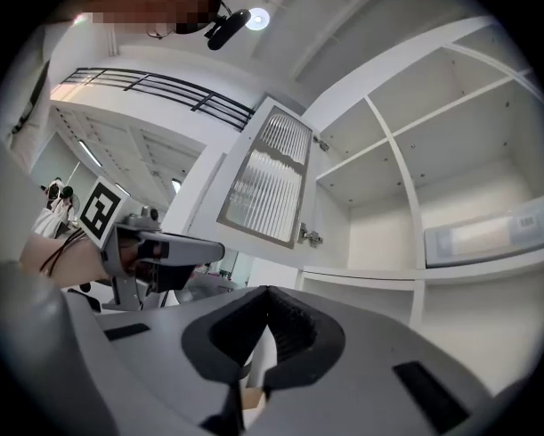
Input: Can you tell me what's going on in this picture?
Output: A wide-angle view from a gripper shows a white cabinet with an open glass-panelled door and mostly empty shelves, with another handheld device bearing a black-and-white square marker on the left.
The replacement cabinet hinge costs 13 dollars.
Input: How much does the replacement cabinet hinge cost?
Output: The replacement cabinet hinge costs 13 dollars.
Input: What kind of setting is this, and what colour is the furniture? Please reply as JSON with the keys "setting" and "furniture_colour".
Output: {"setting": "indoors", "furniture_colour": "white"}
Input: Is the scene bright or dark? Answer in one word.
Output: Bright
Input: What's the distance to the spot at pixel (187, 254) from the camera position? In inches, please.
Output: Depth: 5.2 inches.
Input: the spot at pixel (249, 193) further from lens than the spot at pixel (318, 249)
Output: No
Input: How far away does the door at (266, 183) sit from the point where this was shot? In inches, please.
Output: The camera is 14.4 inches from the door at (266, 183).
